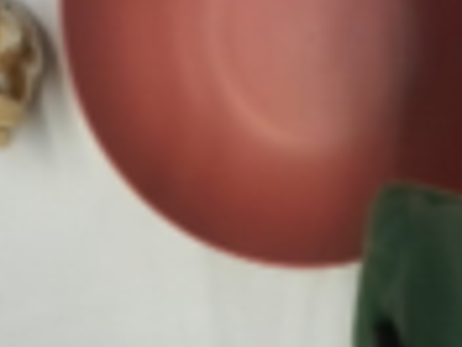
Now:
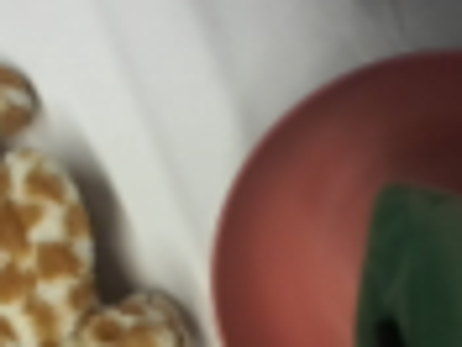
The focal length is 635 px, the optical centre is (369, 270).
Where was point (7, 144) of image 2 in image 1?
out of view
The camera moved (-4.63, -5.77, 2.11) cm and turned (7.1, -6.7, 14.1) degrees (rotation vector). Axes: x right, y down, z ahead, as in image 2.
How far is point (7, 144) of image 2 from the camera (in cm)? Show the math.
Match in image 1: out of view, so can't triangulate
Estimated depth ≈ 29.8 cm
